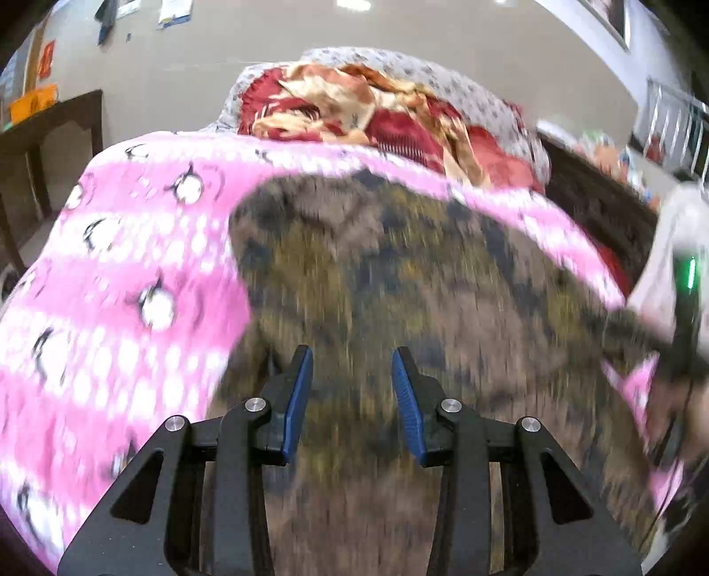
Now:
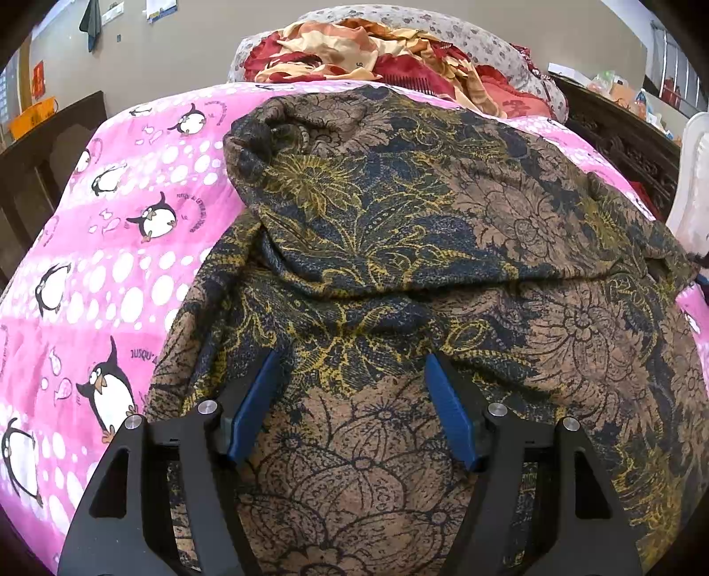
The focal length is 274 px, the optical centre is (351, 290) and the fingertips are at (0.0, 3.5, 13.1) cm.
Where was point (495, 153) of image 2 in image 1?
[474, 255]
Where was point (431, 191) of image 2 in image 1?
[413, 310]
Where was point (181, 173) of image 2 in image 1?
[177, 251]
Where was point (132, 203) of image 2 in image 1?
[129, 275]
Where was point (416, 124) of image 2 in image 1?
[406, 224]
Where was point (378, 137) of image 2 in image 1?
[370, 240]
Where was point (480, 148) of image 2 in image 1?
[461, 250]
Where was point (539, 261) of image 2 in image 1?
[496, 378]
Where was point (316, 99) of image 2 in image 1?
[314, 186]
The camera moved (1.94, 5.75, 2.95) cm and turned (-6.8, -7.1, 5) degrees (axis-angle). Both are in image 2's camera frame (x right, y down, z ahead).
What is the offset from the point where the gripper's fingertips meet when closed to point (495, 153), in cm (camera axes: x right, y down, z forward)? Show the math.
In image 1: (474, 255)
Lens distortion: too large to triangulate
Depth by eye ≈ 22.8 cm
Right of the camera ≈ 14.8 cm
Down from the camera ≈ -14.1 cm
From the fingertips = (right, down, depth) - fingertips = (14.8, -14.1, 22.8) - (0.0, 3.5, 13.1) = (14.8, -17.6, 9.7) cm
Would closing now pinch that exact spot? no
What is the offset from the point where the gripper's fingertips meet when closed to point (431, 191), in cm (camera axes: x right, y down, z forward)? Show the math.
In image 1: (413, 310)
Lens distortion: too large to triangulate
Depth by eye ≈ 18.6 cm
Right of the camera ≈ 5.9 cm
Down from the camera ≈ -7.3 cm
From the fingertips = (right, down, depth) - fingertips = (5.9, -7.3, 18.6) - (0.0, 3.5, 13.1) = (5.9, -10.8, 5.5) cm
Would closing now pinch that exact spot? no
